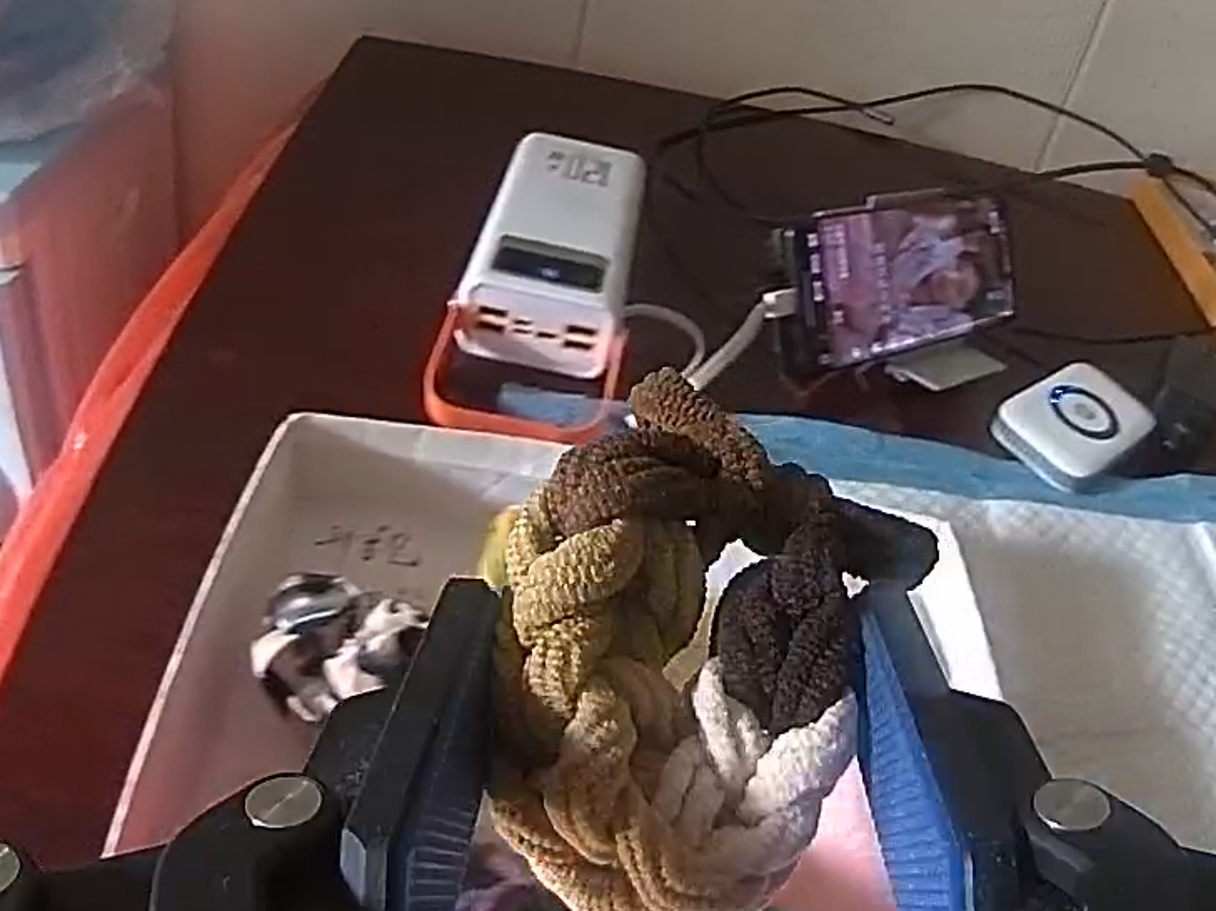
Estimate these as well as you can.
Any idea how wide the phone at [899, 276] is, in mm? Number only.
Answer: 78
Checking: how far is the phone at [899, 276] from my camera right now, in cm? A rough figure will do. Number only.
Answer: 50
